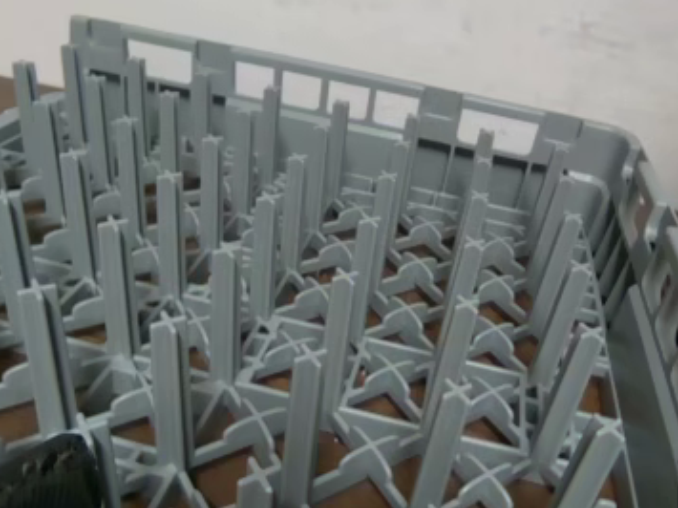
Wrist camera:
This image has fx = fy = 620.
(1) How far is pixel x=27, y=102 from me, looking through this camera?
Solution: Looks like 43.8 centimetres.
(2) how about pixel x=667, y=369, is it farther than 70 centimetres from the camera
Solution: no
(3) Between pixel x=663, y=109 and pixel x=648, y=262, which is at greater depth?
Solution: It would be pixel x=663, y=109.
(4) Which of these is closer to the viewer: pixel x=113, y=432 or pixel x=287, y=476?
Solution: Should be pixel x=287, y=476.
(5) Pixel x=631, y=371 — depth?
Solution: That's 31.8 centimetres.
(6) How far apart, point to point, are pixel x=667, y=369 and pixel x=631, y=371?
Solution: Best guess: 3.9 centimetres.
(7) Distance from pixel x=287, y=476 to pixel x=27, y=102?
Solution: About 33.1 centimetres, straight-line.
